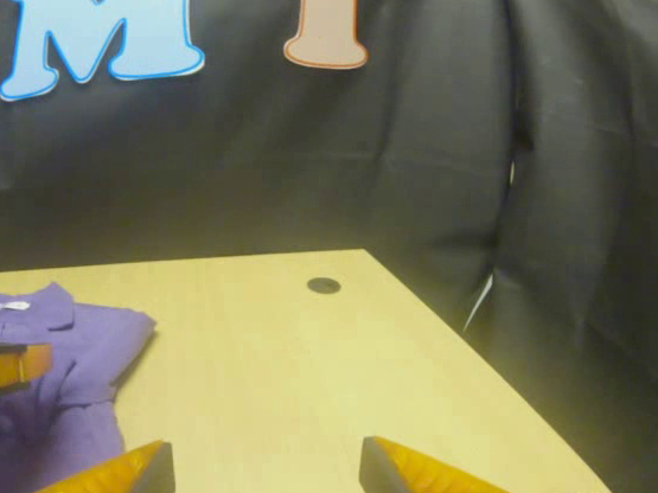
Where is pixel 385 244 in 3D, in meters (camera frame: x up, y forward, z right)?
(0.005, 0.735, 0.111)

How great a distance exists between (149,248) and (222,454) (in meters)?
0.44

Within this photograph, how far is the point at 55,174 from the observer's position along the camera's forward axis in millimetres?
476

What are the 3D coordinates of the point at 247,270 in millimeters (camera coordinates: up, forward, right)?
(-44, 609, -133)

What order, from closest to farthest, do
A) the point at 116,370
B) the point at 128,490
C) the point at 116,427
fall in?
the point at 128,490 < the point at 116,427 < the point at 116,370

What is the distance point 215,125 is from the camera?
0.55 m

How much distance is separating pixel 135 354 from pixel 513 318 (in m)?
0.65

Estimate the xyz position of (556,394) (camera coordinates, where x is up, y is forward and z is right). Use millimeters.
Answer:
(-289, 570, 442)

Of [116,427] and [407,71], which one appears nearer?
[116,427]

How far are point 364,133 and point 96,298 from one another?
537 millimetres

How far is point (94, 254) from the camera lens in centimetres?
55.8

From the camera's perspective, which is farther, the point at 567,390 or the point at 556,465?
the point at 567,390

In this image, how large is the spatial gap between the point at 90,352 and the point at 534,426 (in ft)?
1.59

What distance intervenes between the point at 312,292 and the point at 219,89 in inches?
14.99

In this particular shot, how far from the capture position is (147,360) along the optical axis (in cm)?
36.3

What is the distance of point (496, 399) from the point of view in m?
0.36

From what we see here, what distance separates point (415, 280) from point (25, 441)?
2.300 ft

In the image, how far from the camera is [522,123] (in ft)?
2.00

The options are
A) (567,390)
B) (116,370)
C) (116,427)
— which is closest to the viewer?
(116,427)

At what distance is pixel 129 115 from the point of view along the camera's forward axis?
0.49m

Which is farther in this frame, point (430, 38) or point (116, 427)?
point (430, 38)

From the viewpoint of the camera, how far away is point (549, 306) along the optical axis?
23.65 inches

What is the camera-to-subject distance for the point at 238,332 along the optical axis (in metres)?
0.44
